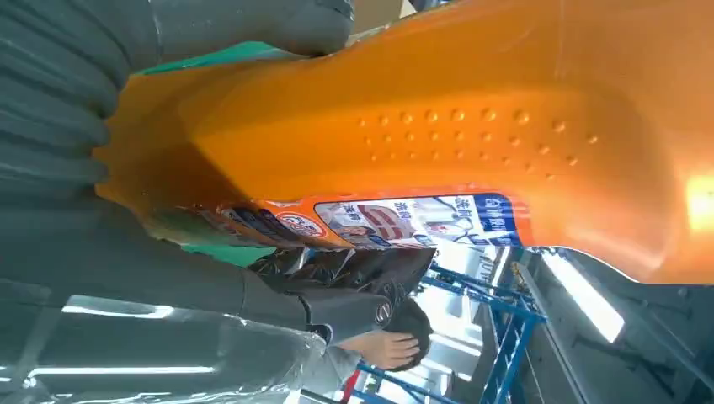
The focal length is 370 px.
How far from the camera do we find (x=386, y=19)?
0.796m
